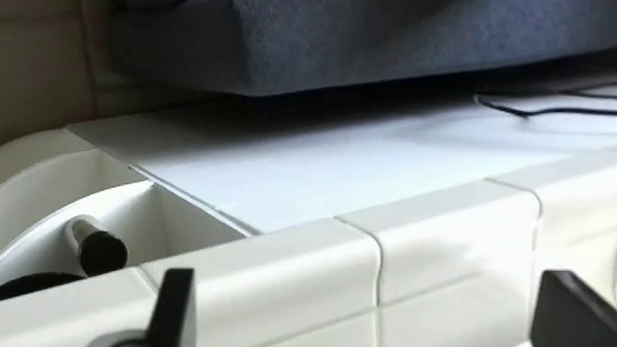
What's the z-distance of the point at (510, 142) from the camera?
73.5 centimetres.
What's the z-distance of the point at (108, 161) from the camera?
82.8 centimetres.
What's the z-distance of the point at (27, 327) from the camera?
31.9 centimetres.
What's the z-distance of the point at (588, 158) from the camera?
57.6 centimetres.
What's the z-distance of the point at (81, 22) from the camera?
114.9 centimetres.
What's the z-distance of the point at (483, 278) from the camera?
48.7 centimetres.
